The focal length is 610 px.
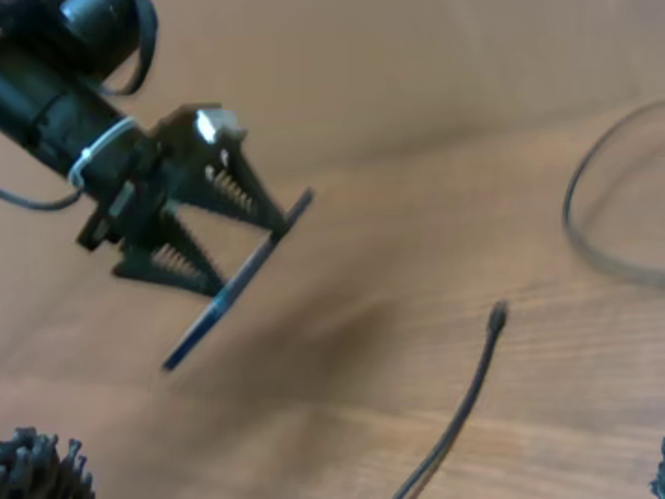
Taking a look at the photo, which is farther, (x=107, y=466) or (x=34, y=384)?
(x=34, y=384)

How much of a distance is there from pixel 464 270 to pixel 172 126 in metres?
0.26

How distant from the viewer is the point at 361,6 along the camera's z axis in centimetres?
66.3

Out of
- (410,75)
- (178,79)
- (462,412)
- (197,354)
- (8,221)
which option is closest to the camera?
(462,412)

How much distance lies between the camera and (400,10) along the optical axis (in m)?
0.64

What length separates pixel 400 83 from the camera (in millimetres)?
707

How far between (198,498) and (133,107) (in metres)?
0.73

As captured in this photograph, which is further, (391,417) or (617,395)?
(391,417)

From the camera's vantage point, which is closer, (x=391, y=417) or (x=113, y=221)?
(x=113, y=221)

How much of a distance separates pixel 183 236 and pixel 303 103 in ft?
1.36

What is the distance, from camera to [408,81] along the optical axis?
69.8 cm

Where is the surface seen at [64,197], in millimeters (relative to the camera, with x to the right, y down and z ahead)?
(-445, -88, 1052)

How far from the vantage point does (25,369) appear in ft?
2.89

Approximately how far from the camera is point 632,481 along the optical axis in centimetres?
29.5

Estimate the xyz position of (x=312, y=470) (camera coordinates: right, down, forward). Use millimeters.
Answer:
(-13, 154, 425)

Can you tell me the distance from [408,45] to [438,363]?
0.39m

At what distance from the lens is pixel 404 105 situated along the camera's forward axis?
0.72m

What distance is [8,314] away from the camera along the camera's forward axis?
98.0 centimetres

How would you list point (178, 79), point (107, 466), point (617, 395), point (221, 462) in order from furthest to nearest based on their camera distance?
point (178, 79) > point (107, 466) > point (221, 462) > point (617, 395)

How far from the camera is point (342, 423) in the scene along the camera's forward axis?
44.4 cm

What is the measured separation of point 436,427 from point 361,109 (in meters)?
0.47

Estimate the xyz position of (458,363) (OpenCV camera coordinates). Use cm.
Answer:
(9.1, 8.1, 42.6)

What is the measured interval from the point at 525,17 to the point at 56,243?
821 mm
